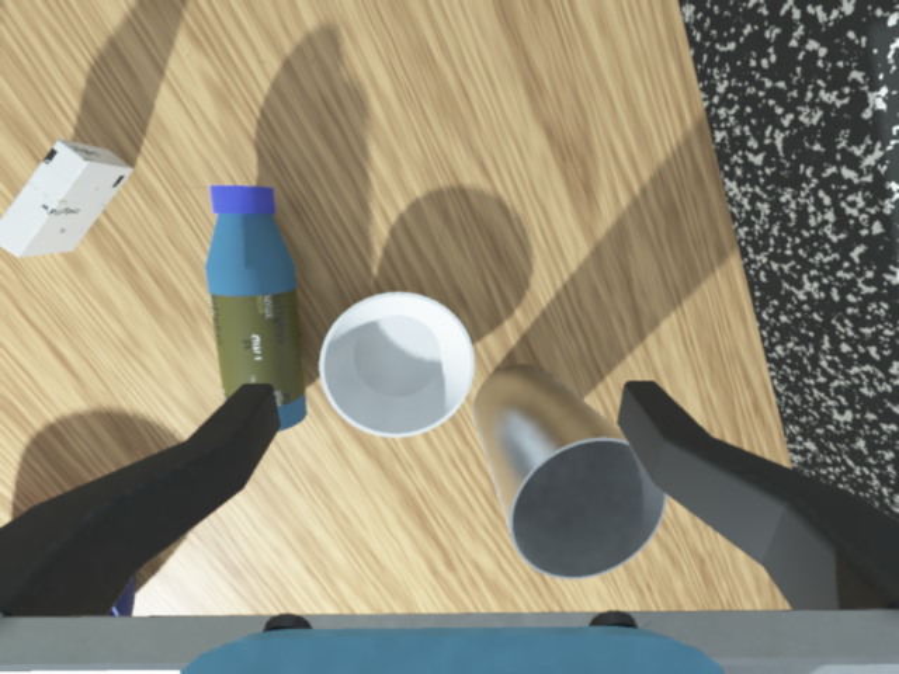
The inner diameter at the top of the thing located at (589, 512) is 74 mm.
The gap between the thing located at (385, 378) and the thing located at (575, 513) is 15 mm.
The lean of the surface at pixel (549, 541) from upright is 3 degrees.
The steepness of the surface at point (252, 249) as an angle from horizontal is 28 degrees.
